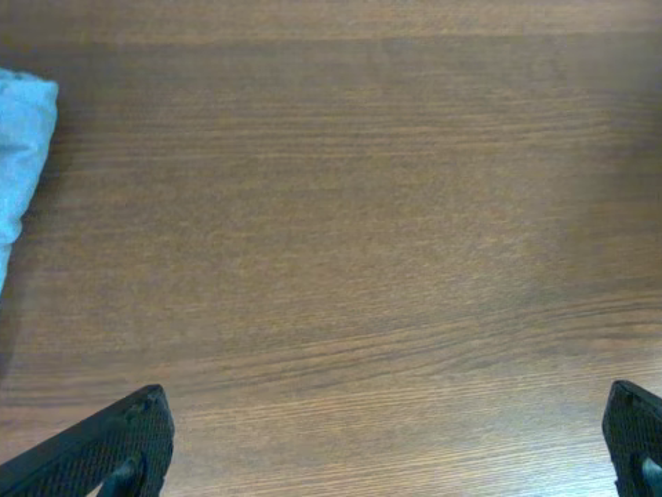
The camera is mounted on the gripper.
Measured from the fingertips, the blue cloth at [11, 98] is 32.8 cm away.
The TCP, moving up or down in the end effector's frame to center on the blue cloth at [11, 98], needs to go 3.5 cm up.
